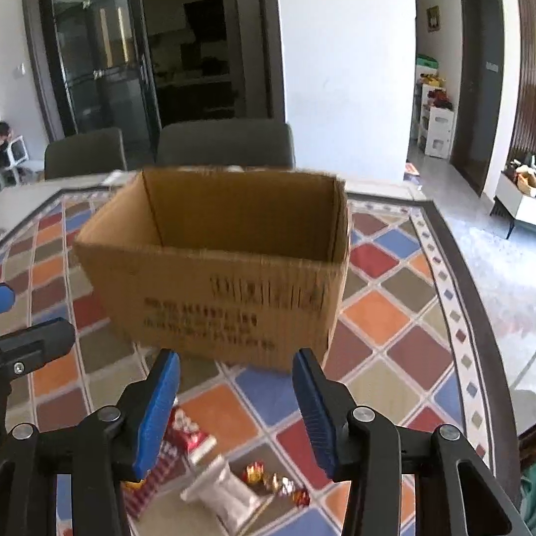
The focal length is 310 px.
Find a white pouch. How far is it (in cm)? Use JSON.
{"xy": [224, 492], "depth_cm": 18.9}
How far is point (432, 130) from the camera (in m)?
2.60
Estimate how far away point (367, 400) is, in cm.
25.8
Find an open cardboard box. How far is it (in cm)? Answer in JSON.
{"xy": [226, 275], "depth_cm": 21.4}
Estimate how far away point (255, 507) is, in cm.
17.8
